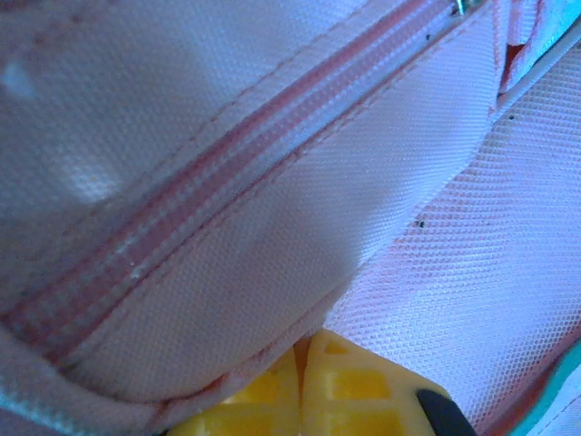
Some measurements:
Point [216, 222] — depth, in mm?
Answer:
Around 65 mm.
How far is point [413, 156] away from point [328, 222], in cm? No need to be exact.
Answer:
Around 3 cm.
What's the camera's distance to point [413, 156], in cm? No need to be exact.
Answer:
Around 9 cm.
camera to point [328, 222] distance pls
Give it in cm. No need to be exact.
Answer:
Around 8 cm.
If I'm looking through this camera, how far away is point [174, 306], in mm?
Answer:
Around 63 mm.
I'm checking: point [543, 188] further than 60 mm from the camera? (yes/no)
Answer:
Yes.
